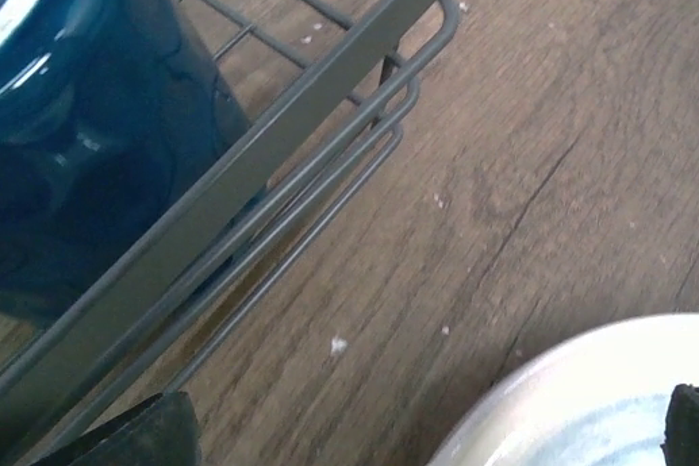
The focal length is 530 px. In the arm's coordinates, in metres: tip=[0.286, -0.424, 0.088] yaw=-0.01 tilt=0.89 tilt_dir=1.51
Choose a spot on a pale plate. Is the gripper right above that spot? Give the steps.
Pale plate: at (552, 465)
Going straight down, the gripper lands at: (416, 449)
Offset right in the image ≈ 0.038 m
Offset up in the image ≈ -0.006 m
Image right, in the arm's axes = (cos(yaw), sin(yaw)) = (cos(-0.01), sin(-0.01)) = (1.000, -0.010)
Image up, in the arm's axes = (-sin(yaw), cos(yaw)) = (0.010, 1.000)
Move = offset right * image right + offset up * image up = 0.038 * (1.000, -0.010) + (-0.006) * (0.010, 1.000) = (0.038, -0.006) m
Goal = tip + move = (0.286, -0.424) + (0.038, -0.006) = (0.324, -0.430) m
Length of the move = sqrt(0.038^2 + (-0.006)^2) = 0.038 m
Lined up (within 0.02 m)? 0.038 >= 0.02, so no
